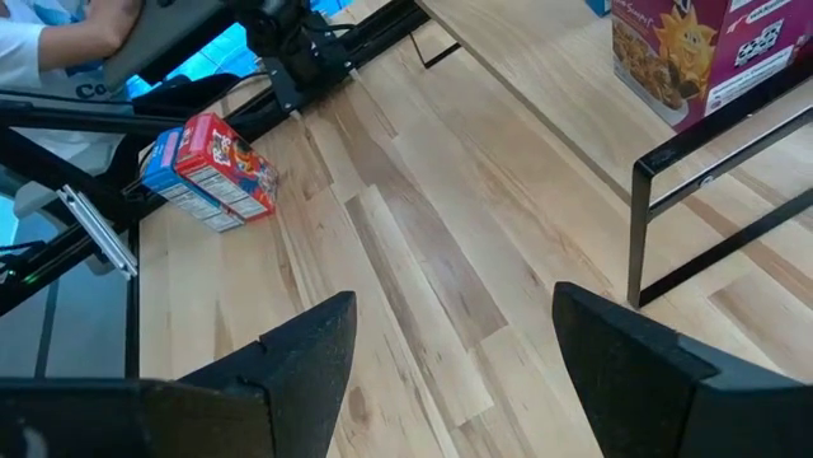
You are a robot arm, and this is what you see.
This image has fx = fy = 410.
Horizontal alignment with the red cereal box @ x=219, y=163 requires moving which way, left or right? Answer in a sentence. Measured against the claw, the red cereal box @ x=219, y=163 lies left.
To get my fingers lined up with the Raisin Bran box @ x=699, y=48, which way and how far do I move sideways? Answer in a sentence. Compared with the fingertips, the Raisin Bran box @ x=699, y=48 sits off to the side by 4.1 inches to the right.
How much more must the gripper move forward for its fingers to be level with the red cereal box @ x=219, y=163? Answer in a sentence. The forward offset of the red cereal box @ x=219, y=163 from the gripper's fingertips along the approach axis is 14.5 inches.
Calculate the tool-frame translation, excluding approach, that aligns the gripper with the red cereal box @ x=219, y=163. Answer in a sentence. To center the red cereal box @ x=219, y=163 on the tool axis, the gripper moves 9.3 inches to the left and 1.5 inches down.
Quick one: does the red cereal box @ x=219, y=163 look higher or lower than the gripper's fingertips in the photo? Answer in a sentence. In the photo, the red cereal box @ x=219, y=163 appears higher than the gripper's fingertips.
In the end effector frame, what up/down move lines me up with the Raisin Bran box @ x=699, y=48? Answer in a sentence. The tool-frame vertical offset from the gripper line to the Raisin Bran box @ x=699, y=48 comes out to 2.6 inches up.
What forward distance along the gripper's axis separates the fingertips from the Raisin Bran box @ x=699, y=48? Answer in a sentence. Only counting the approach direction, the Raisin Bran box @ x=699, y=48 is forward of the fingertip plane by 3.3 inches.
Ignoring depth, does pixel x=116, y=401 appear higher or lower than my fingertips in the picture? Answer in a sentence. In the picture, pixel x=116, y=401 appears lower than the fingertips.
